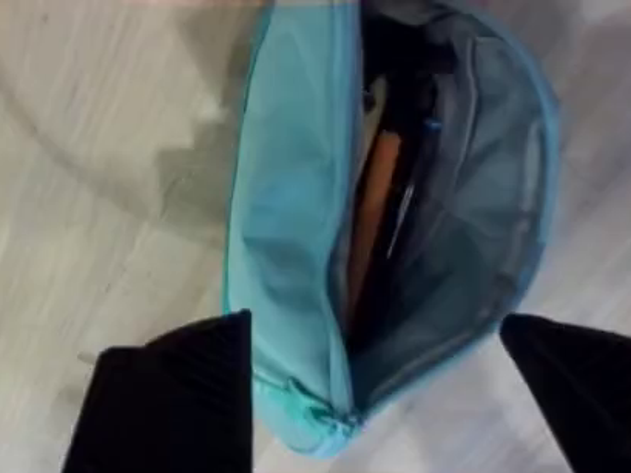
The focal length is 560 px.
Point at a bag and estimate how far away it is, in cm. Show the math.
Position in the image: (326, 385)
Endpoints: (230, 207), (540, 250)
Size in the image = √((540 − 230)² + (250 − 207)²) = 313 px
True size ≈ 12.4 cm
Depth = focal length × true size ÷ size in the image = 560 × 12.4 ÷ 313 = 22.2 cm
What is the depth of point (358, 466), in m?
0.383
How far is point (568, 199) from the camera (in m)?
0.294
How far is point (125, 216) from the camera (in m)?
0.298
